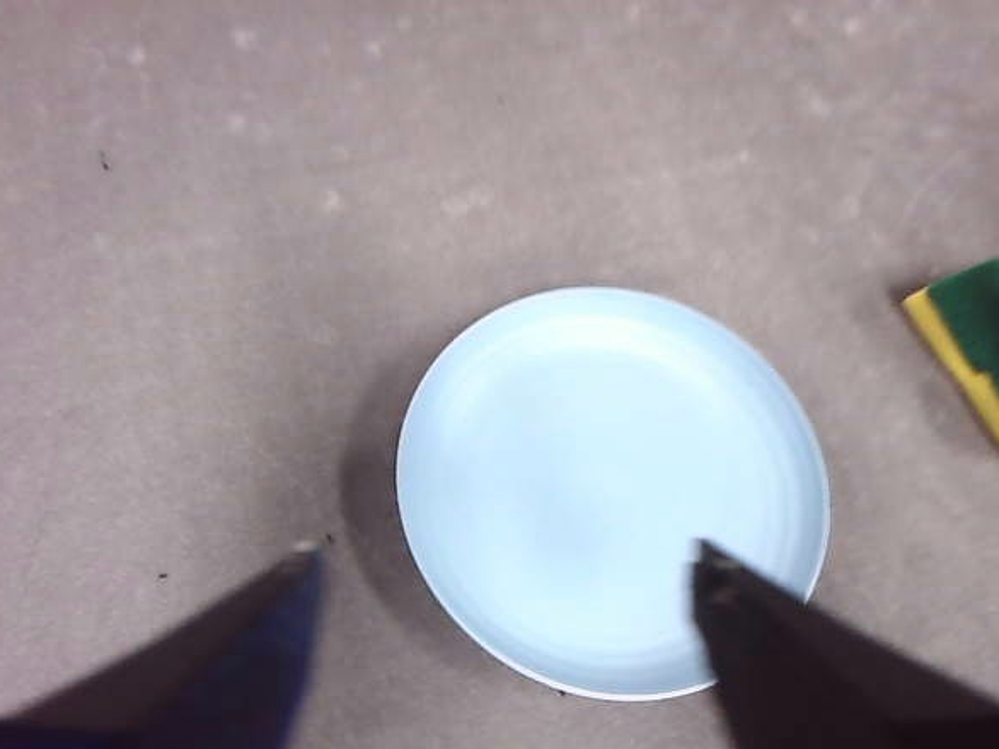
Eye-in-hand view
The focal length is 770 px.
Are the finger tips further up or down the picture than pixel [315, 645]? Up
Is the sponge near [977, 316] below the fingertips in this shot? No
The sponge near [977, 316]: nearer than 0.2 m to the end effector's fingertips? No
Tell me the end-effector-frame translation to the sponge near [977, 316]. Right 24.8 cm, down 2.5 cm and forward 28.8 cm
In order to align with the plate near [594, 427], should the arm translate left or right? Right
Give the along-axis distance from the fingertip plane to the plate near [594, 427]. 25.0 cm
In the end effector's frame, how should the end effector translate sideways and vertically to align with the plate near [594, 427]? Right 4.4 cm and down 7.4 cm
